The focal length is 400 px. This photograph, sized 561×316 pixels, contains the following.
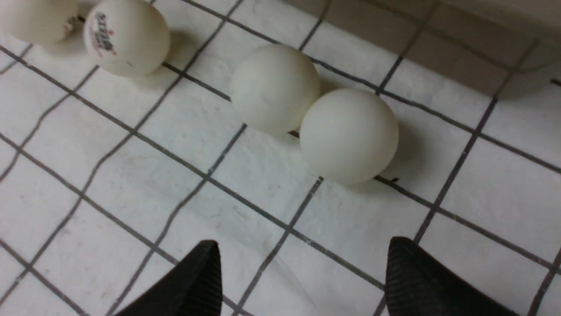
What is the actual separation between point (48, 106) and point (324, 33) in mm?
154

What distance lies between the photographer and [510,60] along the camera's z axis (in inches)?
5.55

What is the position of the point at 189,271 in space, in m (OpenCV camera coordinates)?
(-0.024, 0.025, 0.096)

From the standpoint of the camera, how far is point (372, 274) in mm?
161

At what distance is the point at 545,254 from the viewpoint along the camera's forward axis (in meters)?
0.155

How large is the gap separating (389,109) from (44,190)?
0.170m

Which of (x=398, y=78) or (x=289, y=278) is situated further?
(x=398, y=78)

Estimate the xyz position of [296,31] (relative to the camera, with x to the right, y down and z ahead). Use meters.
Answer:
(0.004, -0.071, 0.213)

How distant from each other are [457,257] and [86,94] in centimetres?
20.1

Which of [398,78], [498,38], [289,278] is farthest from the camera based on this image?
[398,78]

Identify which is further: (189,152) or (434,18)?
(189,152)

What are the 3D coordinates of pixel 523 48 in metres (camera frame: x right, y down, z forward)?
(0.076, -0.038, 0.129)

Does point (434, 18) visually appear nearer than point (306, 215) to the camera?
Yes

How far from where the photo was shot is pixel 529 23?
0.319 feet

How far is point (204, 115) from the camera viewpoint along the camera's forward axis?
0.660 feet

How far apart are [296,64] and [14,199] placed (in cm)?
15.5

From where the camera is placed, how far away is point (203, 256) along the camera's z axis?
0.103m

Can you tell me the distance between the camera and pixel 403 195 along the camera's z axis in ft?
0.563

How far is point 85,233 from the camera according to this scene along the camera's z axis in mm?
186

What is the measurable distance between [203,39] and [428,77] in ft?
0.396

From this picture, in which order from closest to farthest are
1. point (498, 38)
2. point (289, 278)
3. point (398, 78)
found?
point (498, 38) → point (289, 278) → point (398, 78)

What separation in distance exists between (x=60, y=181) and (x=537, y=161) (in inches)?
8.69

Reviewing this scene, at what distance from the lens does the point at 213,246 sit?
0.110 metres
